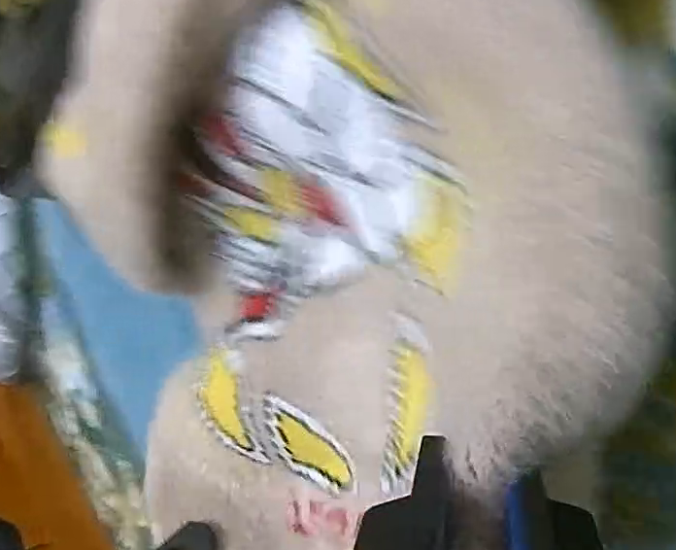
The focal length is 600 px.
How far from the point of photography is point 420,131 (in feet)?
0.490

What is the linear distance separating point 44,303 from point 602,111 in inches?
34.76

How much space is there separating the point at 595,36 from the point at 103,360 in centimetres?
63.1

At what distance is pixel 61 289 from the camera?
2.347 ft

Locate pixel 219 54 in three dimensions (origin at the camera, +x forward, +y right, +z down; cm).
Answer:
(20.0, -4.5, -7.7)

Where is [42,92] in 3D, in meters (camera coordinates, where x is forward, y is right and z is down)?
(0.399, -0.230, -0.134)

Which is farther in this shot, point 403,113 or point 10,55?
point 10,55

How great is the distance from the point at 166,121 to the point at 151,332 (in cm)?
29.2

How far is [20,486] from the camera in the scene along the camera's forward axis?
97.4cm

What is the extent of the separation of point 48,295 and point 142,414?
34.4 centimetres

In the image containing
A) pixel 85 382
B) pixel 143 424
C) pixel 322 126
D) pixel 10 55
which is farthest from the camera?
pixel 85 382

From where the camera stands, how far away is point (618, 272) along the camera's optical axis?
0.120 meters

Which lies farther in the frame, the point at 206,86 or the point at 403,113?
the point at 206,86

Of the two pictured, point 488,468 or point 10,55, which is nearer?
point 488,468

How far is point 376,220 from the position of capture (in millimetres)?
165

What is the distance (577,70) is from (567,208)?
32 millimetres

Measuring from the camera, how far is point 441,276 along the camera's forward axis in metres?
0.146

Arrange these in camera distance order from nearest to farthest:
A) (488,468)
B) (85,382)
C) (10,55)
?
(488,468)
(10,55)
(85,382)

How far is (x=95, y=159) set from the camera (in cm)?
24.0

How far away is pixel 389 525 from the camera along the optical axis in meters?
0.092

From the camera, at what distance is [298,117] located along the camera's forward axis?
0.602 ft

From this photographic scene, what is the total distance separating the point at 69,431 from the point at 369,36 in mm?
1014

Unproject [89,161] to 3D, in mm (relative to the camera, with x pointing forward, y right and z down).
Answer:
(241, -110, -48)
